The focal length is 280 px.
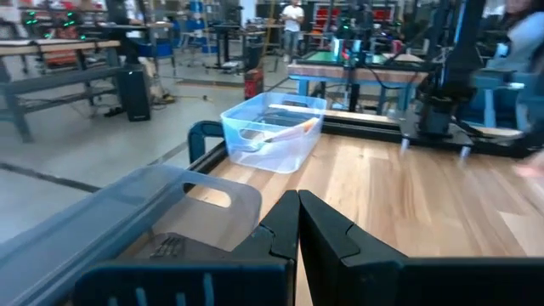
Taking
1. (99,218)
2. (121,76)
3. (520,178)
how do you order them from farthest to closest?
(121,76) → (520,178) → (99,218)

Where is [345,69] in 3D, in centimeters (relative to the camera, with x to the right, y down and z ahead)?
(40.0, -48.2, 153.5)

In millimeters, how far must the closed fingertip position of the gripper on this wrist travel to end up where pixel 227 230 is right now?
228

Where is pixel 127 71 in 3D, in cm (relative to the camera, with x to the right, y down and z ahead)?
(-173.2, -99.3, 324.4)

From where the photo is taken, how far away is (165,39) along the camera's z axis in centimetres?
499.5

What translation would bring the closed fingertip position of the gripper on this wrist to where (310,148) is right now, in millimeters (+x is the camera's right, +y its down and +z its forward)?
(58, -32, 403)

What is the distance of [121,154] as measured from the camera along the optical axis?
253.6 centimetres

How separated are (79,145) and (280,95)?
282.9 centimetres

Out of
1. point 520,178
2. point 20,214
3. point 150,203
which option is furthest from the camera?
point 20,214

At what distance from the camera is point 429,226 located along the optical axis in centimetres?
33.4

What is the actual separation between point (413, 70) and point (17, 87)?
11.477ft

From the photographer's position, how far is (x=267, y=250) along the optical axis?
0.197 feet

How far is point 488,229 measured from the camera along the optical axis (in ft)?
1.08

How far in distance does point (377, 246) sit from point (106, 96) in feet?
14.73

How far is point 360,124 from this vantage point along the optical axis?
62.8 cm

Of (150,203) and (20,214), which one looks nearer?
(150,203)

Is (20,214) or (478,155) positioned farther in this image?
(20,214)

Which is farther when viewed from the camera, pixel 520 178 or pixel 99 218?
pixel 520 178

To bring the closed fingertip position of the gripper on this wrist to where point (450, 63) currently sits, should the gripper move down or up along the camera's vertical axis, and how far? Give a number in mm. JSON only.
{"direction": "up", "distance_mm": 180}

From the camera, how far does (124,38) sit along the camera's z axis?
371.9cm

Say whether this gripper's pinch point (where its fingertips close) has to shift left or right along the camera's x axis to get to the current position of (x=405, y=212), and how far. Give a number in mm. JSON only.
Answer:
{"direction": "right", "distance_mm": 162}

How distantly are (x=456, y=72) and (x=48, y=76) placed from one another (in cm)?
375.3

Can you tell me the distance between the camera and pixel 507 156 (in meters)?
0.51

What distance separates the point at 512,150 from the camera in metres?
0.51

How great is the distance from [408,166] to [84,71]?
388.6 cm

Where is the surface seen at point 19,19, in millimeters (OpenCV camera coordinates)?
(-3023, -1624, 3255)

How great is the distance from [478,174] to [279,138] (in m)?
0.34
